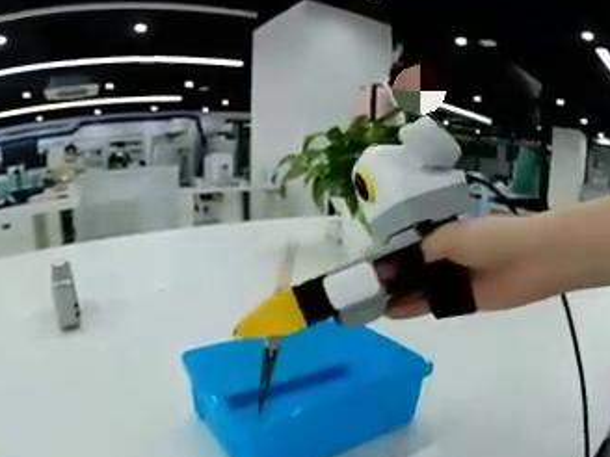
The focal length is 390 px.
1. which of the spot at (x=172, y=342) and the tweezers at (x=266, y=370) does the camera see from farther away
spot at (x=172, y=342)
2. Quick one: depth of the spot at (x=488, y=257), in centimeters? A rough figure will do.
23
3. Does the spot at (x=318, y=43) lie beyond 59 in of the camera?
Yep
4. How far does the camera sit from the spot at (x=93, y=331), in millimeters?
435
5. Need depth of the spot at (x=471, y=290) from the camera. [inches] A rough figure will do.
10
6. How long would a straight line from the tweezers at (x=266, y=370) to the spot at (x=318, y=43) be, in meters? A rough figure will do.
3.29
